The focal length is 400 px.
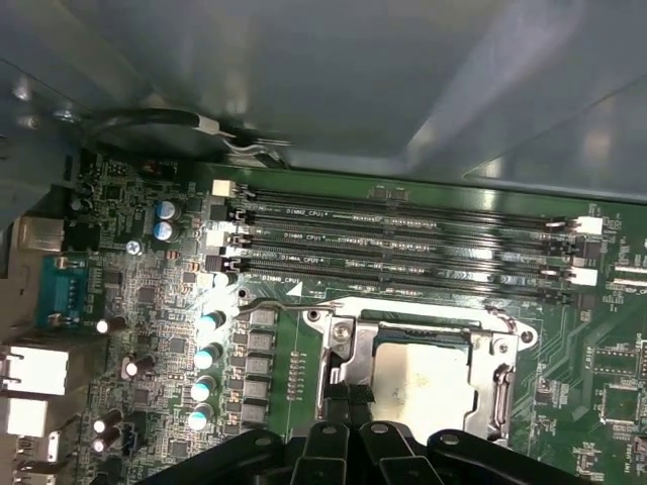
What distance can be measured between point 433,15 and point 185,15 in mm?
46

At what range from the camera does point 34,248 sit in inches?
6.11

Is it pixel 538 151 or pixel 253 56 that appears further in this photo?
pixel 538 151

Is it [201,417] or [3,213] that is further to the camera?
[201,417]

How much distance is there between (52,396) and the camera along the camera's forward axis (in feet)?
0.505

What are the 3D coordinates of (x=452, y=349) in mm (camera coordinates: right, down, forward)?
(55, 43, 170)

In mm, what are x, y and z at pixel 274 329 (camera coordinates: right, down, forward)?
(-22, 37, 179)

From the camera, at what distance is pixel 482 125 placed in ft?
0.353

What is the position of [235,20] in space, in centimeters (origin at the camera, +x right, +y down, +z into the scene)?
(-1.7, -4.3, 7.6)

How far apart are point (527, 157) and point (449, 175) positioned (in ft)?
0.126

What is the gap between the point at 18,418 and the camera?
0.151 m

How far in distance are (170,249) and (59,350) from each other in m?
0.058

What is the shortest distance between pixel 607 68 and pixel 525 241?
115 mm

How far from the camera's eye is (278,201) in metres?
0.177

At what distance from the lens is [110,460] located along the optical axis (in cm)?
17.7

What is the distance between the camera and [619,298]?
0.581 feet

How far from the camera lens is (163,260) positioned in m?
0.180

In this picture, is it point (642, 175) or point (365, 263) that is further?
point (365, 263)

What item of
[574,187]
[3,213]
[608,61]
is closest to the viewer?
[608,61]

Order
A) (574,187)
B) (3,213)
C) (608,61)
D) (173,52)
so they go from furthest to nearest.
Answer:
(574,187) > (3,213) > (173,52) > (608,61)

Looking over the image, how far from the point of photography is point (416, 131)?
0.124 meters

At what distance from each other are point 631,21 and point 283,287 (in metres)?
0.145

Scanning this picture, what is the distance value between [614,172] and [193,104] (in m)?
0.142
